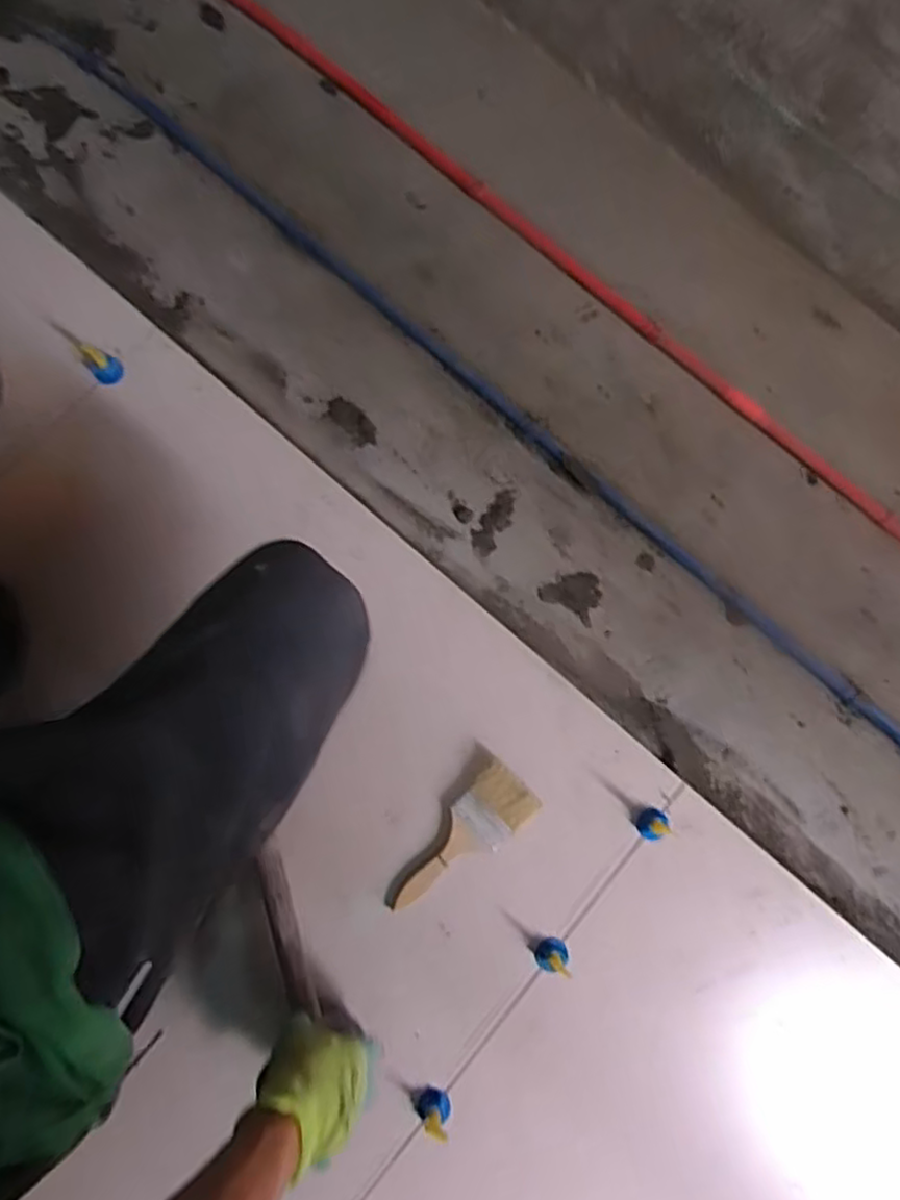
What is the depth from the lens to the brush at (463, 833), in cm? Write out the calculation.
Opposite edges: (504, 763), (393, 911)
Physical size across the line of sight ≈ 19.4 cm
Size in pixels = sqrt((504 - 393)^2 + (911 - 763)^2) = 185 px
Focal length ≈ 730 px
Depth = focal length * physical size / size in pixels = 730 * 19.4 / 185 = 76.6 cm
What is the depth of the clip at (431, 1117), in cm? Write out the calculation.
Opposite edges: (422, 1088), (445, 1140)
Physical size across the line of sight ≈ 5.6 cm
Size in pixels = sqrt((445 - 422)^2 + (1140 - 1088)^2) = 57 px
Depth = focal length * physical size / size in pixels = 730 * 5.6 / 57 = 71.7 cm
